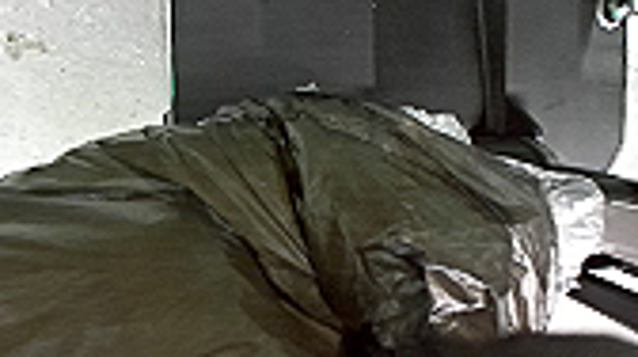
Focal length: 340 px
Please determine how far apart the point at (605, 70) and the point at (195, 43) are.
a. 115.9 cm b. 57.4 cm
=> b
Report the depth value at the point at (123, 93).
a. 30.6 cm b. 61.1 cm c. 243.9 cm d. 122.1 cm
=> b
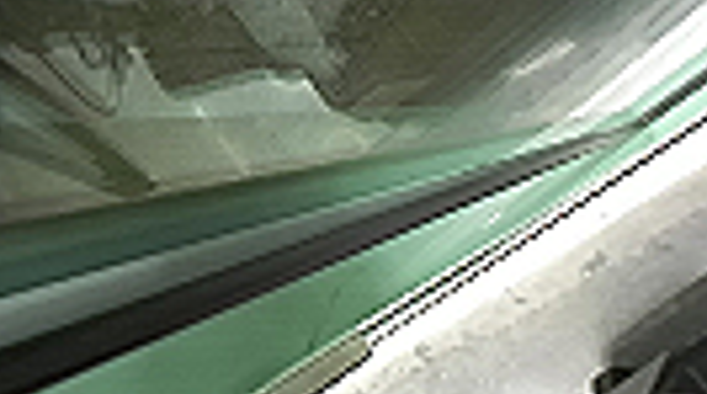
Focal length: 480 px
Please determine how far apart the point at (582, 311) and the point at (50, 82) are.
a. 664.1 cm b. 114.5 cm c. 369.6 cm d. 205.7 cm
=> b
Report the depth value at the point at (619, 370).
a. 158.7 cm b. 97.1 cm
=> b
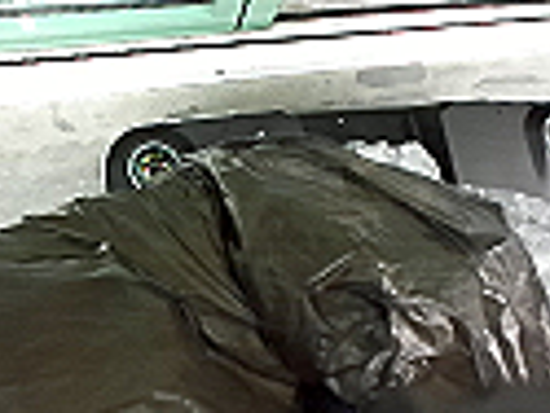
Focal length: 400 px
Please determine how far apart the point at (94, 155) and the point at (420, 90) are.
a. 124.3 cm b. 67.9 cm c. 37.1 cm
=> b
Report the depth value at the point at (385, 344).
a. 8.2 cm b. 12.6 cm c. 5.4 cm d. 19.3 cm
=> b
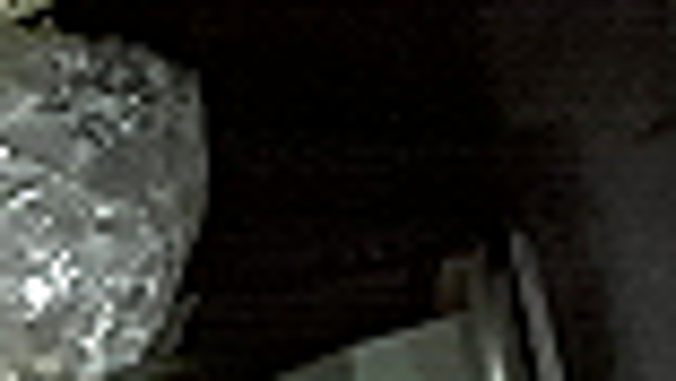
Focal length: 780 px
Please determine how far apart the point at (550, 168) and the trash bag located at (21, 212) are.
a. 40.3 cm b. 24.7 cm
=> b
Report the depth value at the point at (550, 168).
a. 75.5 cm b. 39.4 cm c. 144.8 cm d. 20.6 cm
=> b
